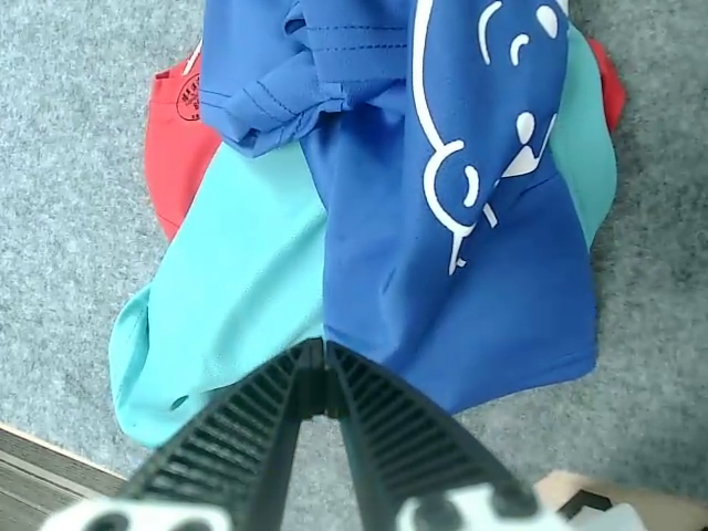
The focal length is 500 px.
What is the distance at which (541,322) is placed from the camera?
209 millimetres

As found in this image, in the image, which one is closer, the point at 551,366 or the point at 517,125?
the point at 517,125

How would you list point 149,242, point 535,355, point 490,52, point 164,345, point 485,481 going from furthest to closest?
point 149,242 > point 164,345 > point 535,355 > point 490,52 > point 485,481

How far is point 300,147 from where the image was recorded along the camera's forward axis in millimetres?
220

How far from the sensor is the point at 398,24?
0.548 ft

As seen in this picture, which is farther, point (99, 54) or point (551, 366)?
point (99, 54)

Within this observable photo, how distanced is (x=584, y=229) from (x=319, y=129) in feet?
0.383

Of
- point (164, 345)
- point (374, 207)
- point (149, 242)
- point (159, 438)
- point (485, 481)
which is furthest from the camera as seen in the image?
point (149, 242)

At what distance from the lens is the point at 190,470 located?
0.277 feet

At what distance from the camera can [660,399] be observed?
235 mm

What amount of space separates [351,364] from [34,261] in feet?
1.034

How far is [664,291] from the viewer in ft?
0.769

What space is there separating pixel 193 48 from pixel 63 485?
1.236 m

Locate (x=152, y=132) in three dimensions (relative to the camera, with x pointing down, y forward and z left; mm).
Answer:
(-80, 298, 119)

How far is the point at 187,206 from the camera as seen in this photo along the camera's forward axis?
0.923ft

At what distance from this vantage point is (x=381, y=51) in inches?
6.41

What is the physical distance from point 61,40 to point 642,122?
1.167 feet

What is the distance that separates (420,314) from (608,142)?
112 millimetres

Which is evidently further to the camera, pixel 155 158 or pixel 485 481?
pixel 155 158

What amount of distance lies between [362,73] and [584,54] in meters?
0.103

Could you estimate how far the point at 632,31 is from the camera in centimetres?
23.5

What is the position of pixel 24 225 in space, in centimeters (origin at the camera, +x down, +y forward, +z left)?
(-2.9, 34.7, 22.7)

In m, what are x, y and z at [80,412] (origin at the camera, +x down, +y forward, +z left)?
(0.097, 0.336, 0.182)
